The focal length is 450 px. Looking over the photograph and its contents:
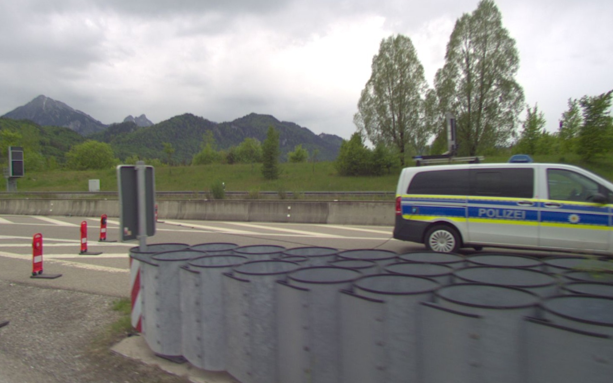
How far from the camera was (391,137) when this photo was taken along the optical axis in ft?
148

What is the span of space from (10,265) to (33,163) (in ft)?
221

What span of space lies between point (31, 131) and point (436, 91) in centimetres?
6236

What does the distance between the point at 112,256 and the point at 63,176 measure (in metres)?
55.8

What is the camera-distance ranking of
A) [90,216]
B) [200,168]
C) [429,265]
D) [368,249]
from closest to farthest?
[429,265] < [368,249] < [90,216] < [200,168]

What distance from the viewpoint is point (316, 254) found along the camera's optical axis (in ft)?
32.1

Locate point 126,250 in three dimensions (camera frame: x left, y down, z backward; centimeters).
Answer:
(427, 138, -1022)

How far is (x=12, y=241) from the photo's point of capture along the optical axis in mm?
11872

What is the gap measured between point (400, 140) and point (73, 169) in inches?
1897

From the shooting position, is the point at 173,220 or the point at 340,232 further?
the point at 173,220

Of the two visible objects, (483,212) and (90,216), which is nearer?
(483,212)

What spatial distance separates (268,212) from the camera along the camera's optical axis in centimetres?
1842

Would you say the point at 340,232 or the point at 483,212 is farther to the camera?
the point at 340,232

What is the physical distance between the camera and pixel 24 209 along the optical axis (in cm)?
2365

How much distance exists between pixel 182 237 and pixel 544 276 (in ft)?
30.1

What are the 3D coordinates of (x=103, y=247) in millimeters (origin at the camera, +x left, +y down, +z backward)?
(5065, 1369, -10718)

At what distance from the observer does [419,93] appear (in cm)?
4745

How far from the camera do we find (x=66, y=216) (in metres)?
22.3

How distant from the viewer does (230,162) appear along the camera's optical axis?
204ft

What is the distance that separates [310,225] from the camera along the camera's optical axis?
1752 cm

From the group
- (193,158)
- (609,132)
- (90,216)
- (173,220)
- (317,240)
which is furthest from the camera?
(193,158)

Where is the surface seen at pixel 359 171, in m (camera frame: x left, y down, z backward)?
(-4.93, -1.85, -43.43)

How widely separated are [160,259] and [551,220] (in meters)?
7.47
